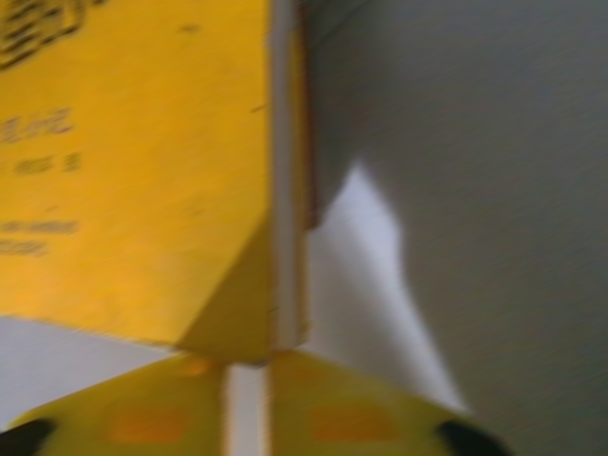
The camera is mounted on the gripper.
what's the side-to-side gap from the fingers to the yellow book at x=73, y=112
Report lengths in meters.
0.036 m left.

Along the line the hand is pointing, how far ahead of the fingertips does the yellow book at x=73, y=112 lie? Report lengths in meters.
0.031 m.

